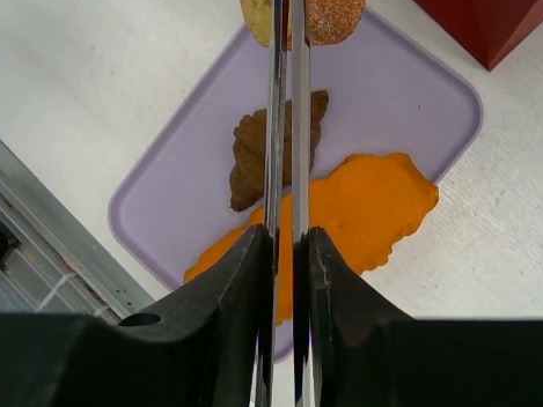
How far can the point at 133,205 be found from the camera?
44.5cm

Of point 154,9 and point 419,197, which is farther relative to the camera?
point 154,9

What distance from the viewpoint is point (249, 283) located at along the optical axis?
10.1 cm

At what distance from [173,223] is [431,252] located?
0.774ft

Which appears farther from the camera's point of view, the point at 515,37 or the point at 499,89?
the point at 499,89

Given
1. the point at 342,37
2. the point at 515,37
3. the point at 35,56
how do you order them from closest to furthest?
the point at 342,37 → the point at 515,37 → the point at 35,56

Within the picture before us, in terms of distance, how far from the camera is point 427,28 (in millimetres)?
373

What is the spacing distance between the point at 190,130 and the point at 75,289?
0.664 feet

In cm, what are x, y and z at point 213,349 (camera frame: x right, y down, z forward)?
(-0.8, 2.0, 6.4)

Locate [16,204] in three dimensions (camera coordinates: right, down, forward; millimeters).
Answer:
(-267, 0, 496)

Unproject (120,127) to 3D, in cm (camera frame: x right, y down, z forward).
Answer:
(-14.6, -7.4, 45.1)

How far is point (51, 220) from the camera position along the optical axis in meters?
0.489

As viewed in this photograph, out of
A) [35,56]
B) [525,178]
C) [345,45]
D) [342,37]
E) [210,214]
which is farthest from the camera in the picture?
[35,56]

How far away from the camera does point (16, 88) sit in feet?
1.575

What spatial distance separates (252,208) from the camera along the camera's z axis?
0.403m

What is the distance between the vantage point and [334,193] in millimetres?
357

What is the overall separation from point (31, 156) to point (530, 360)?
520 mm

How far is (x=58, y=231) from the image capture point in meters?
0.488

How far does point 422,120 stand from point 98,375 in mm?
376

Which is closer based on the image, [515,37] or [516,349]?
[516,349]

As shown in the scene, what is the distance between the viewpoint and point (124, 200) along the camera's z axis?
44.7cm

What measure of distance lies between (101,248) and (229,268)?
399mm

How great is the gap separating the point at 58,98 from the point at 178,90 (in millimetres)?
131
